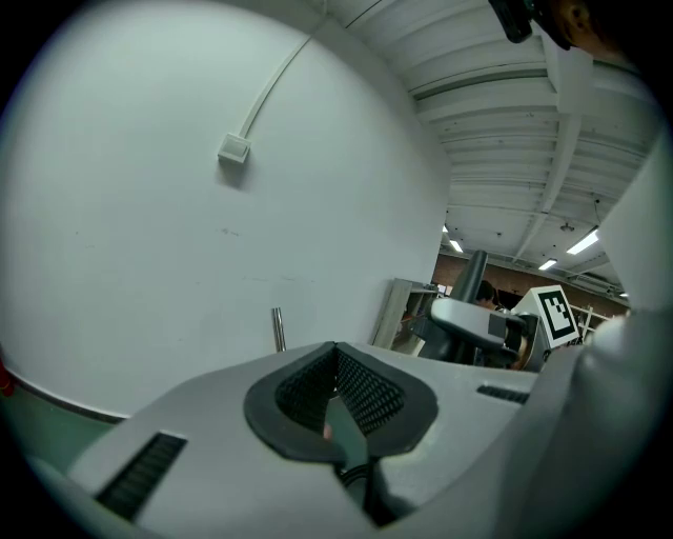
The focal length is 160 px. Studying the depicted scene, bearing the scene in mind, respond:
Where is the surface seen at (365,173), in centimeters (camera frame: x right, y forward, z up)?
(15.6, 77.6, 51.1)

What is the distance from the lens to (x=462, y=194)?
2.151 meters

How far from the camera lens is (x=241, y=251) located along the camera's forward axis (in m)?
0.514

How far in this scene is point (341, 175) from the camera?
69.0cm

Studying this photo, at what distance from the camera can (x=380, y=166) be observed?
0.831 m

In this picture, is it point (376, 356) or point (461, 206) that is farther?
point (461, 206)

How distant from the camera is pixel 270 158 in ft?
1.613

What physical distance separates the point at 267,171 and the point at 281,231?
0.231 m

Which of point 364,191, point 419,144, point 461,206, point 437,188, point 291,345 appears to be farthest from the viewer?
point 461,206

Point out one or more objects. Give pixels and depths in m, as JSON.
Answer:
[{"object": "dark post", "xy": [476, 277], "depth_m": 0.153}]

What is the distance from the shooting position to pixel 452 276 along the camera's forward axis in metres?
4.703

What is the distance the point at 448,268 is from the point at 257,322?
19.508ft

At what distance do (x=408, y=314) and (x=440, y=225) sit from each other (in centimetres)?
111.3

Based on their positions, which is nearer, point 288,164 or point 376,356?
point 376,356

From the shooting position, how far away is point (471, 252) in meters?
4.334

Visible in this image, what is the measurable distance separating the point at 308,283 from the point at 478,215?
12.179 ft

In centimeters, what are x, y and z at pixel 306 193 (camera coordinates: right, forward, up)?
(-12.3, 61.3, 30.8)

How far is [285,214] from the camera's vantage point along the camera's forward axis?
584mm
